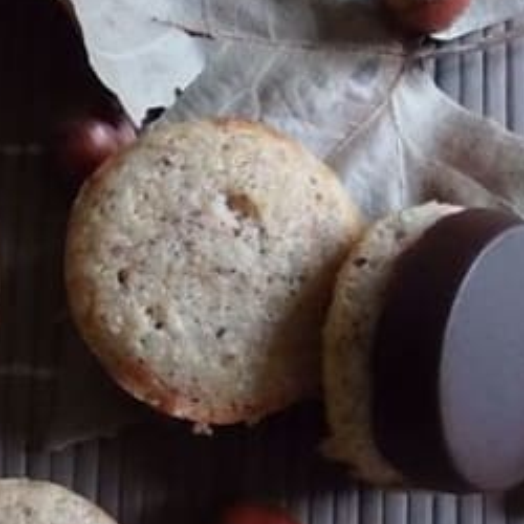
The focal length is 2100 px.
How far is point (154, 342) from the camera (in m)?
0.372
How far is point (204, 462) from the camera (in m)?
0.387
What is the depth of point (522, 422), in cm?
36.5
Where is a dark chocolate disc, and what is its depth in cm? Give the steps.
Position in the image: (476, 353)
Opposite edges: (451, 489), (501, 212)
Span in pixels = sqrt((501 - 451)**2 + (489 - 212)**2) = 281 px
Actual span ~ 4.8 cm
Depth = focal length * actual span / span in pixels = 2100 * 4.8 / 281 = 35.9 cm
